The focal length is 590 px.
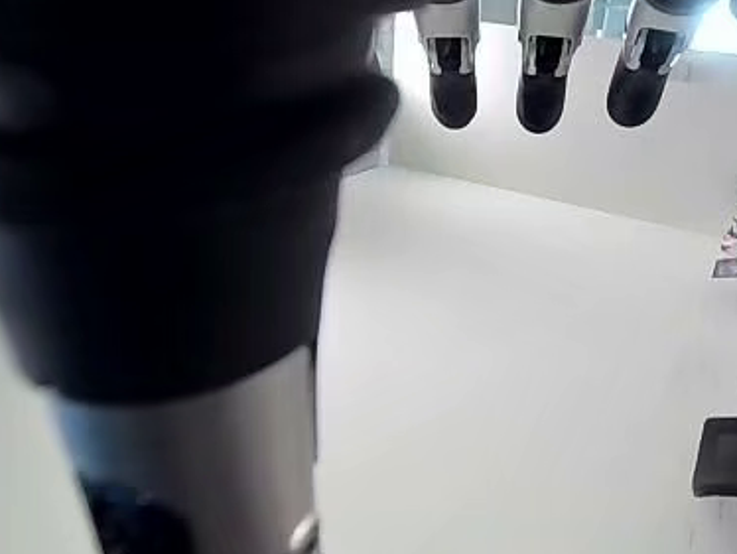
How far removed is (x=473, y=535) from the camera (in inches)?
45.54

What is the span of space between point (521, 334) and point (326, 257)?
5.709 ft

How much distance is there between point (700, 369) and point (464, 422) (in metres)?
0.71

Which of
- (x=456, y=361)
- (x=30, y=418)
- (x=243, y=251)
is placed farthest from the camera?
(x=456, y=361)

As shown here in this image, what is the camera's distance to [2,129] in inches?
2.22

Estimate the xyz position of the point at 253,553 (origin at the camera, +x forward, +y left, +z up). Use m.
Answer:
(0.082, 0.014, -0.035)

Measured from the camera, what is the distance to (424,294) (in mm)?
1964

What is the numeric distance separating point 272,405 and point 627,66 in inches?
5.62

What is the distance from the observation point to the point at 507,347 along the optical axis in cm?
168.5

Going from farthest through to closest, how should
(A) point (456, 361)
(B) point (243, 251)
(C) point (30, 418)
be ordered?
(A) point (456, 361) > (C) point (30, 418) > (B) point (243, 251)

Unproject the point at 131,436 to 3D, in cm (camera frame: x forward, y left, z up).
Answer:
(7.4, 2.6, -1.8)

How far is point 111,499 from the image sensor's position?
78mm

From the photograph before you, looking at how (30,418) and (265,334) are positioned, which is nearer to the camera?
(265,334)

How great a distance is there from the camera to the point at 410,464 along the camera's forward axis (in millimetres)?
1329

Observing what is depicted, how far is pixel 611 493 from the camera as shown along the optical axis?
3.986ft

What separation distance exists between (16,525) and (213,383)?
1.21 metres

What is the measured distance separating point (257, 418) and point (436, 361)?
1588 mm

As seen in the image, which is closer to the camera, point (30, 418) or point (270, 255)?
point (270, 255)

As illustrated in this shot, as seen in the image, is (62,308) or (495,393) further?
(495,393)

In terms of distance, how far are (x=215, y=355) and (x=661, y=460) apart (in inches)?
56.75

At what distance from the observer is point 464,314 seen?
184.3 cm

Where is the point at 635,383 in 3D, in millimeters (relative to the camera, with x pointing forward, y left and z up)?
(1527, -703, -283)

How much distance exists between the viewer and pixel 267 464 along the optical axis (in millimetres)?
79
